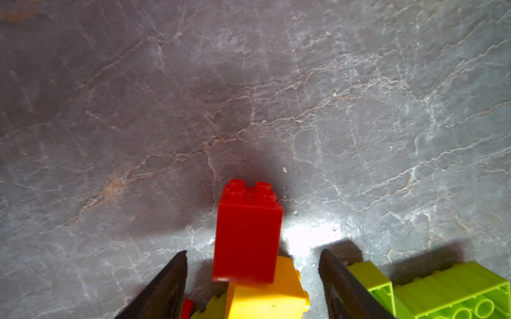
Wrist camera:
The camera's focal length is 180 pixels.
1. In a left-to-right mirrored copy of this picture, which half holds the green brick at pixel (453, 292): right or left?
Left
2. When the green brick at pixel (453, 292) is pulled away from the yellow brick at pixel (265, 298), which side of the green brick at pixel (453, 292) goes first, left or right?
Right
3. In standard image coordinates, where y grows downward, which of the red brick at pixel (247, 234) or the green brick at pixel (453, 292) has the larger y value?
The green brick
